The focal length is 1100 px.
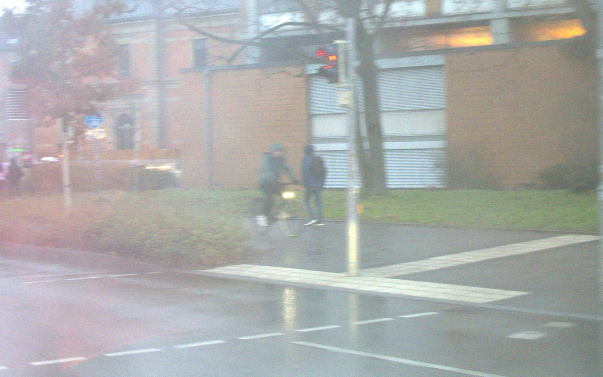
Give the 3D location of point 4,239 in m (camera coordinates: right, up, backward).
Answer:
(-6.18, -1.05, -23.02)

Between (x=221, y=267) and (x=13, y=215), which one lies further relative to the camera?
(x=13, y=215)

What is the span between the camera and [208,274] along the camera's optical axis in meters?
16.4

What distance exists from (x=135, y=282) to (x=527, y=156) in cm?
2115

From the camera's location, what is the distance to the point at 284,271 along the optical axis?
1626cm

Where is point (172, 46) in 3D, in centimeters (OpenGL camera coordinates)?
(-885, 964, -7573)

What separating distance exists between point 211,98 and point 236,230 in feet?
88.2

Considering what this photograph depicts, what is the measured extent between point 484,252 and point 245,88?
2714 cm

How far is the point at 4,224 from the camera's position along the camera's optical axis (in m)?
22.7

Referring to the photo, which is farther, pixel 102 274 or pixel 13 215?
pixel 13 215

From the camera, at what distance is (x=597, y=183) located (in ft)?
84.1

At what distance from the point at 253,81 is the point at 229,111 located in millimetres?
1605

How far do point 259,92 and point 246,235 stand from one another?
25309 millimetres

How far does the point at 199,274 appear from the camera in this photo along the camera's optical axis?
17.2 metres

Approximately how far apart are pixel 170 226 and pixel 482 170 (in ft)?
68.5

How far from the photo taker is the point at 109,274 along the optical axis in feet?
63.4

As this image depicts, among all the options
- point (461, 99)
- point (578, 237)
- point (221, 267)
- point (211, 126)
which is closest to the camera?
point (221, 267)

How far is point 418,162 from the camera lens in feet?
129

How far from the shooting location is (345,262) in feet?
54.9

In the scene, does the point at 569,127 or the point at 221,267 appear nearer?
the point at 221,267

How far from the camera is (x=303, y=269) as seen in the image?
16.3m

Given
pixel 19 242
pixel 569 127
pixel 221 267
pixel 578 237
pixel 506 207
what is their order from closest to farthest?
pixel 221 267 < pixel 578 237 < pixel 19 242 < pixel 506 207 < pixel 569 127

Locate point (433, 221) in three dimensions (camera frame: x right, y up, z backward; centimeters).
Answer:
(270, -66, -2249)
